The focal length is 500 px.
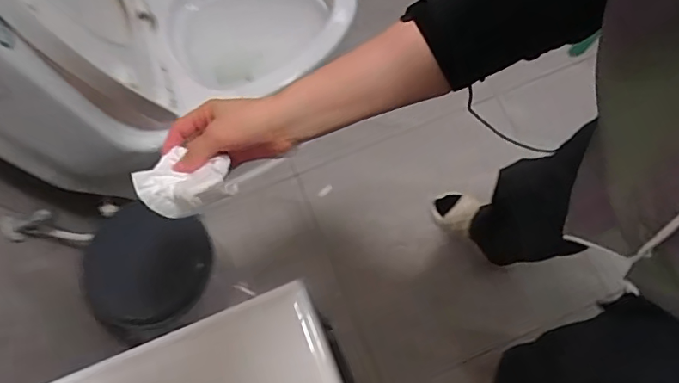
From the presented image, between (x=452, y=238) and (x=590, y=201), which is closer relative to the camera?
(x=590, y=201)

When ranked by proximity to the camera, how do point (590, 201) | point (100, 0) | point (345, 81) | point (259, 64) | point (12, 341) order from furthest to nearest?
point (259, 64) → point (100, 0) → point (12, 341) → point (345, 81) → point (590, 201)

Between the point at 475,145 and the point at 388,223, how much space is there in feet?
1.000

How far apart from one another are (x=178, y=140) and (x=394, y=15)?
129.7 cm

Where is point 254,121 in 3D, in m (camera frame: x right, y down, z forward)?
(-0.079, -0.065, 0.470)

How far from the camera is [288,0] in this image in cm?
115.2

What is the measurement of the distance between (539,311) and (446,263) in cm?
23.9

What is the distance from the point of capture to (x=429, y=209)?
1.325 metres

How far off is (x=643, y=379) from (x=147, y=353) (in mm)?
571

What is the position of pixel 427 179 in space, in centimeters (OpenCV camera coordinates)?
(23.0, -3.1, 130.7)

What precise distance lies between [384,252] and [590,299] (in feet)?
1.616

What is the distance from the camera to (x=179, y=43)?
43.11 inches

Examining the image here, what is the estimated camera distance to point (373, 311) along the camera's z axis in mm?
1253

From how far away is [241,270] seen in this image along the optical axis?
1244 millimetres

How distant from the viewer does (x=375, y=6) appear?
1.601 metres

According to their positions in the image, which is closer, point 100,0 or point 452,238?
point 100,0

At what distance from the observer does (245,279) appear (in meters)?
1.214

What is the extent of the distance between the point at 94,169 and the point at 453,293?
0.839m

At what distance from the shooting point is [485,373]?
1.180 metres

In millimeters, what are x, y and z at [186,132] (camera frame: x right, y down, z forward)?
(-154, -60, 508)

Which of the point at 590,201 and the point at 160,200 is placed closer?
the point at 590,201

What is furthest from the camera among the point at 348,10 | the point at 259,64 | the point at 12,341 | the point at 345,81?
the point at 259,64

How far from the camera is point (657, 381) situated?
598 mm
